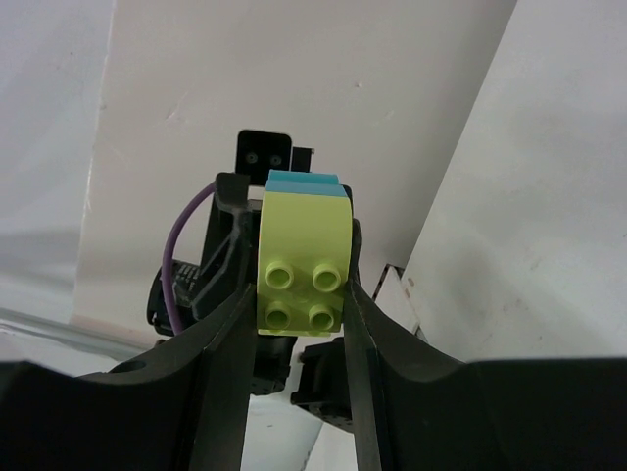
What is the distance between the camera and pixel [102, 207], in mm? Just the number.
661

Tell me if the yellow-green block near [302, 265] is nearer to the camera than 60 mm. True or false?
False

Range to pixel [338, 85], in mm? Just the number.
613

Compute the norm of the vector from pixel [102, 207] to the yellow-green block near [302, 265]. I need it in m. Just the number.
0.643

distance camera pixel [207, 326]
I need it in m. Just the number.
0.098

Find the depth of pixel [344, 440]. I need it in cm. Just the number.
69.2

